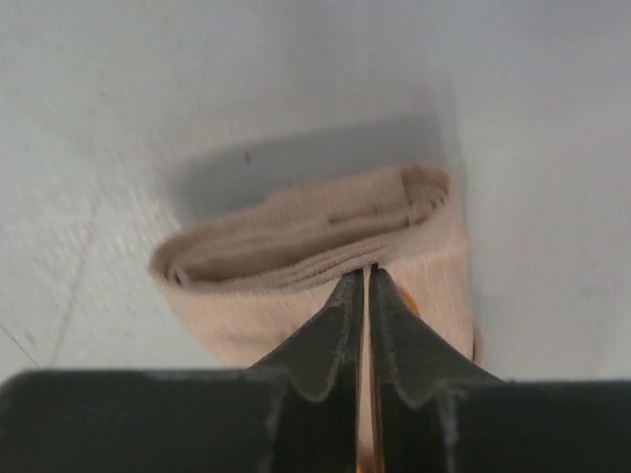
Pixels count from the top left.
<question>Distance of point column 186, row 259 from the lens, in cm?</question>
<answer>15.4 cm</answer>
<question>Out of point column 113, row 334 and point column 606, row 195, which one is the farther away?</question>
<answer>point column 113, row 334</answer>
<question>What's the distance from my viewpoint to point column 408, row 35, in cm?</question>
<answer>13.2 cm</answer>
<question>From where the camera sits, does point column 481, row 298 lie nearer than point column 373, row 188? Write 1 for yes and 0 for no.</question>
<answer>0</answer>
<question>Find the distance between point column 500, row 50 and the camera. I need it in cm.</question>
<answer>13.4 cm</answer>
